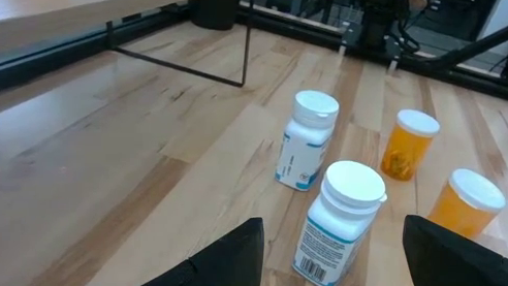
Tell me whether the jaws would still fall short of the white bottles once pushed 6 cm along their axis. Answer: Yes.
